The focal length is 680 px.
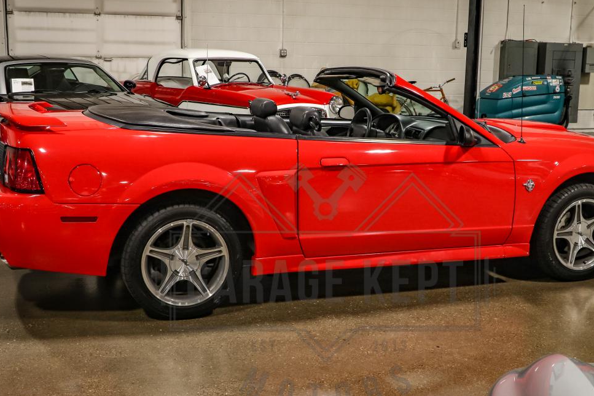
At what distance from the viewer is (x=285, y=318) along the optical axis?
3.74m

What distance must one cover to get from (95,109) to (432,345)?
2253mm

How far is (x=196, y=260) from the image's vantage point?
142 inches

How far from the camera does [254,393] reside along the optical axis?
290 centimetres

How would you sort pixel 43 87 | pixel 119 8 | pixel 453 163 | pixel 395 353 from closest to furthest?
1. pixel 395 353
2. pixel 453 163
3. pixel 43 87
4. pixel 119 8

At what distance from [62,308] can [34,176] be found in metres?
0.84

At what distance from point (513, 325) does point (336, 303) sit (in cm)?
99

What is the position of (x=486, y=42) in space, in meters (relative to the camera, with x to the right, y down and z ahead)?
(3.96, -3.26, 14.22)

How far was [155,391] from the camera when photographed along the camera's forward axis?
9.59 feet

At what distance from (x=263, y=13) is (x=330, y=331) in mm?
10263

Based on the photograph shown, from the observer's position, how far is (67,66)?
802 cm

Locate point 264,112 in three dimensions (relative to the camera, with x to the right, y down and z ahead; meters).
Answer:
(-0.19, -0.49, 3.97)

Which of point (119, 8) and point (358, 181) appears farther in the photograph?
point (119, 8)

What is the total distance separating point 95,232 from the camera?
3475 millimetres

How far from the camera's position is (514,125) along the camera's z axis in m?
4.69

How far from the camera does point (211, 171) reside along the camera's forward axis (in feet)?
11.6

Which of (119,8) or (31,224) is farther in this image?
(119,8)

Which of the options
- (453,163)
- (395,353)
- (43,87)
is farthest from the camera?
(43,87)

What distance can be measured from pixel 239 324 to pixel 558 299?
189cm

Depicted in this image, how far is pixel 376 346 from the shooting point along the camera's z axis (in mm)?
3368

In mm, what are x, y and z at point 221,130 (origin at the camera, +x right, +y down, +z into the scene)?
(-406, -362, 3711)

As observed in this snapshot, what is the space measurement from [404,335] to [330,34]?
10.6 m
